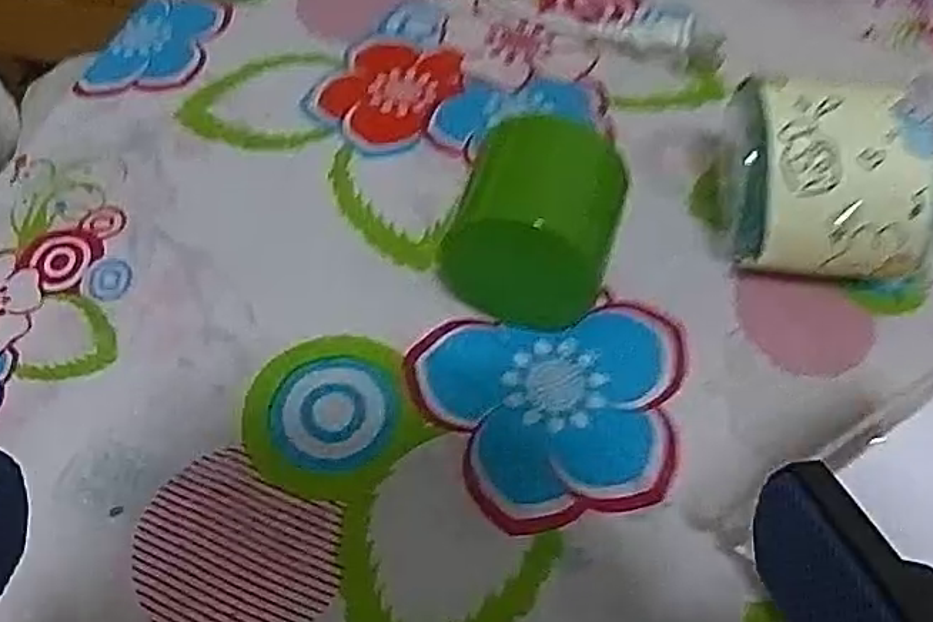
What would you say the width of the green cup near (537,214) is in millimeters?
about 46 mm

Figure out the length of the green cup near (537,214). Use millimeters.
about 67 mm

